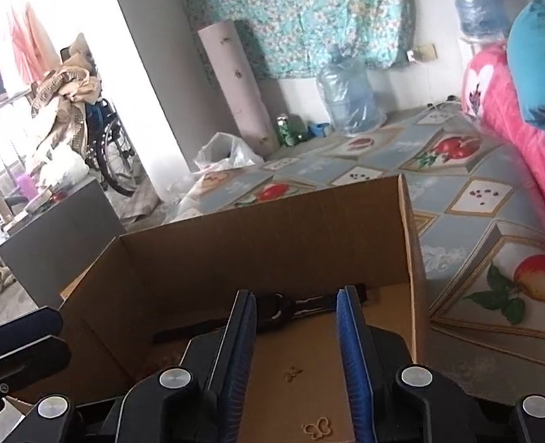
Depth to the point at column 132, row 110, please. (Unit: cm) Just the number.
191.9
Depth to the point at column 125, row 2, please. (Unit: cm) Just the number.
164.0
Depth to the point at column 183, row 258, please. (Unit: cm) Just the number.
40.4
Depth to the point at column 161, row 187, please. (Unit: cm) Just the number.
213.1
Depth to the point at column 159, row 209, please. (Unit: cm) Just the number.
209.6
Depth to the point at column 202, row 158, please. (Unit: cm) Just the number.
199.9
